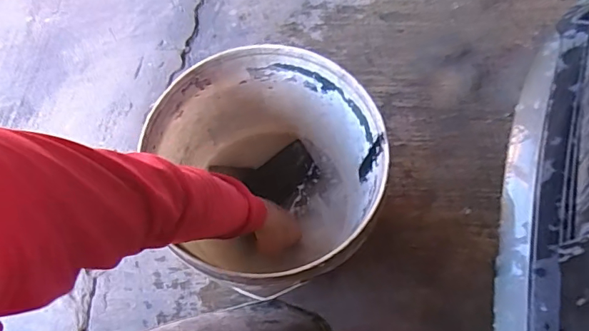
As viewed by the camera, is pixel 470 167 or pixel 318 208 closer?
pixel 318 208

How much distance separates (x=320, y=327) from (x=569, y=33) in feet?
1.789

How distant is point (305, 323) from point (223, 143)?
0.361 m

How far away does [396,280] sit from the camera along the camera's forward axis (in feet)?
2.708

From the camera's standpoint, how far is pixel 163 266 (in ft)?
2.686

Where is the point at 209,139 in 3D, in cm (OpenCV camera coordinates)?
(-13.8, -4.2, 75.9)

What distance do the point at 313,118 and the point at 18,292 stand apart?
21.18 inches

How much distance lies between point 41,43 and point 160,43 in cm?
31.0

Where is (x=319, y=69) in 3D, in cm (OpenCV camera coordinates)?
(3.2, -12.5, 62.4)

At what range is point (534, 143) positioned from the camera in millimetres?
667

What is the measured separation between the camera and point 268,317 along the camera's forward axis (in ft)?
1.813

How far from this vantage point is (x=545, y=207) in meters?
0.622

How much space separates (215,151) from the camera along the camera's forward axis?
803 millimetres

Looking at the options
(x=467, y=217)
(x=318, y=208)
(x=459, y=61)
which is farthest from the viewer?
(x=459, y=61)

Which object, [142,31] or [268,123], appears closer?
[268,123]

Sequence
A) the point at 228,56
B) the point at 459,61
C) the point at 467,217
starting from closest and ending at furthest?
the point at 228,56, the point at 467,217, the point at 459,61

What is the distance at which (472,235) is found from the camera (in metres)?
0.844

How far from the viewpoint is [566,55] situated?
0.695 meters

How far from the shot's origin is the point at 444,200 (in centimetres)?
86.7

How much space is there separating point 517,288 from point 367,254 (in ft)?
0.914

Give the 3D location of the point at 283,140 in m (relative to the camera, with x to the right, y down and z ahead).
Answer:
(-0.021, -0.044, 0.841)

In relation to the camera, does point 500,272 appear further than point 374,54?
No

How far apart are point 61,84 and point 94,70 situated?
9.8 cm
